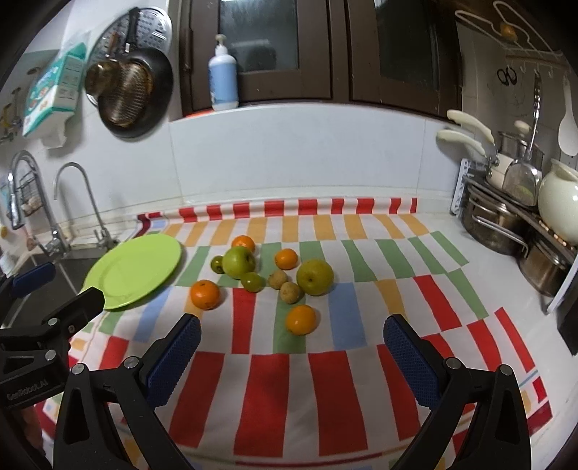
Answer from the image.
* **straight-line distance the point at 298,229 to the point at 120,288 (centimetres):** 36.8
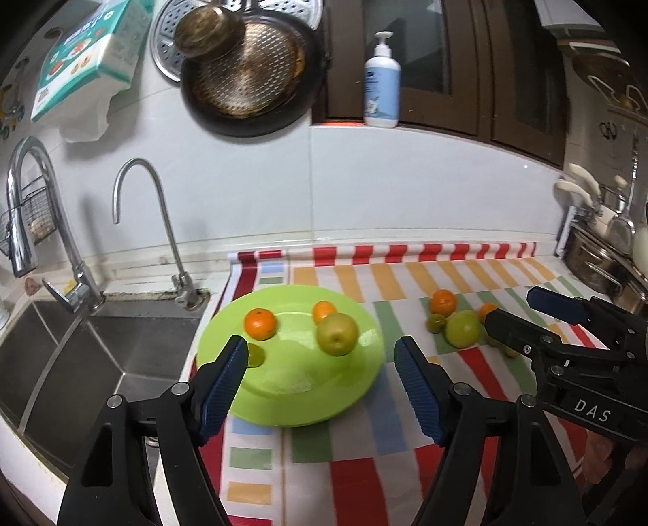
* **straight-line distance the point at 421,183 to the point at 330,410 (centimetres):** 39.7
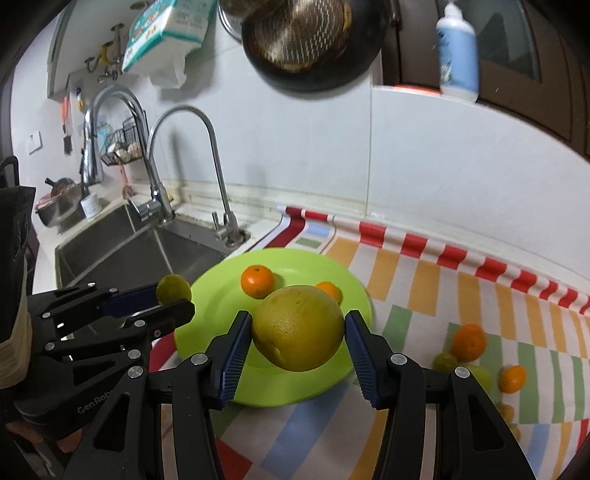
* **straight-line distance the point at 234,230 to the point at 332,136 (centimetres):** 23.7
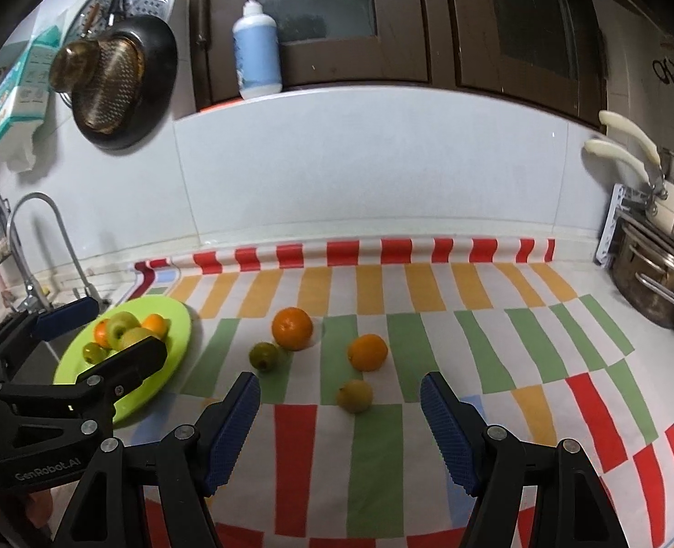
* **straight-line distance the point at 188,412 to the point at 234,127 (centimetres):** 34.3
